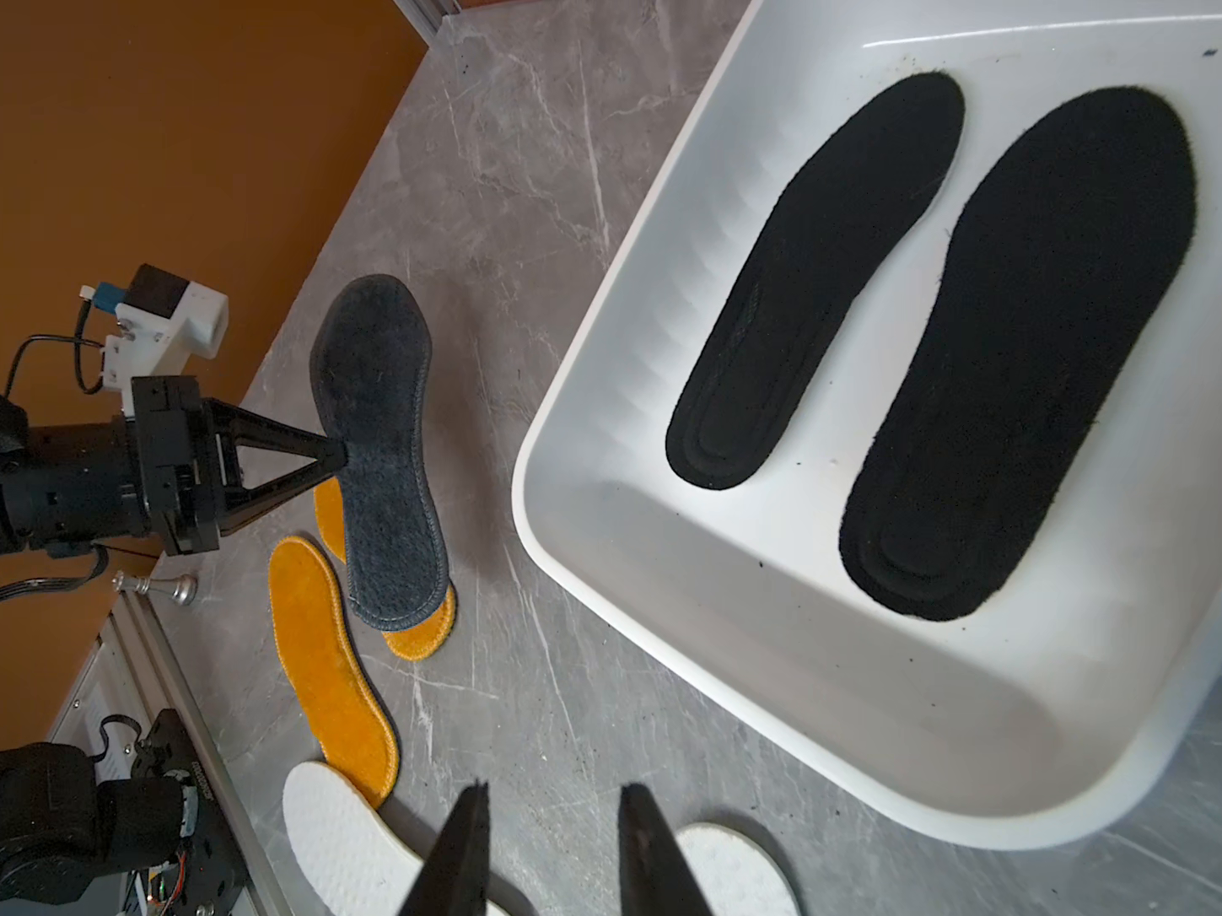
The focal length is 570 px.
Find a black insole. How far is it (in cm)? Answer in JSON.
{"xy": [1073, 232], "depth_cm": 24.4}
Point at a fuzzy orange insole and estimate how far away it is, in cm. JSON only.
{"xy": [342, 709], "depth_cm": 40.8}
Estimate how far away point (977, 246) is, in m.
0.263
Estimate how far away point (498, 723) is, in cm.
34.4
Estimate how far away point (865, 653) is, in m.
0.249
